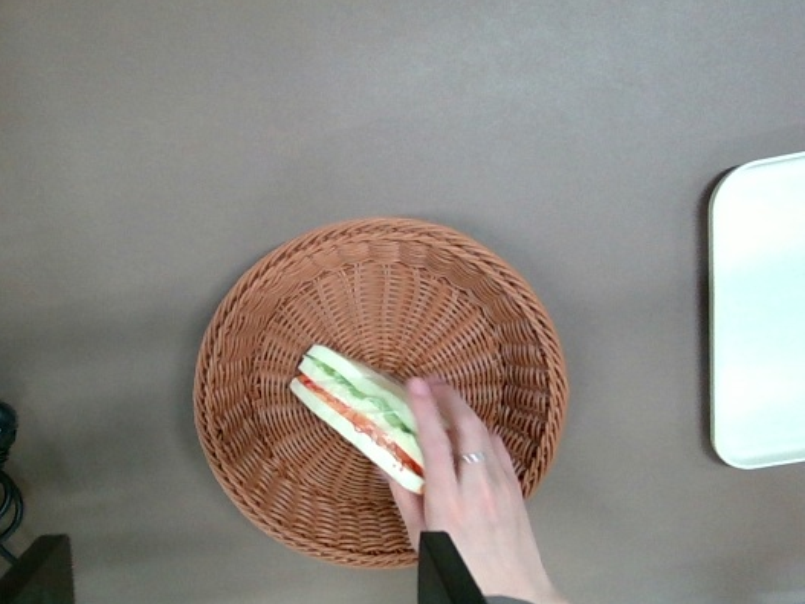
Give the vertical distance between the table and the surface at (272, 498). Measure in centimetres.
3.9
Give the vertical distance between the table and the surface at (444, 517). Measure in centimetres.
15.3
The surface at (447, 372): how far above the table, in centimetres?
1.8
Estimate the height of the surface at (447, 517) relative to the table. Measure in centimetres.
15.3
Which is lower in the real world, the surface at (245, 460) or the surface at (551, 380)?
surface at (245, 460)
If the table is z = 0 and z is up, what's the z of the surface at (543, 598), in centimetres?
18.6
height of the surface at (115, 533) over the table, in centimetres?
0.0
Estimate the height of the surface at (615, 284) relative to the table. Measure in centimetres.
0.0
